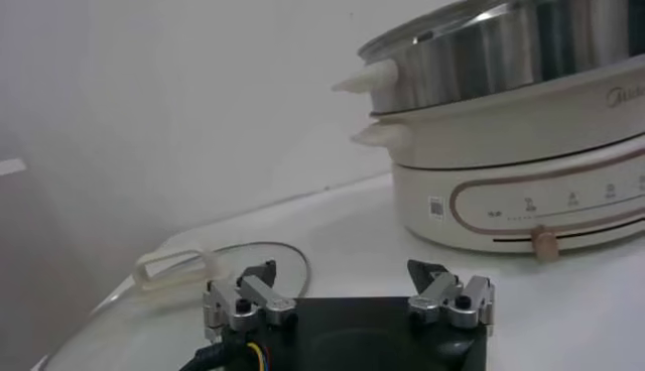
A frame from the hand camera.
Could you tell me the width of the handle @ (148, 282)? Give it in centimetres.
4.2
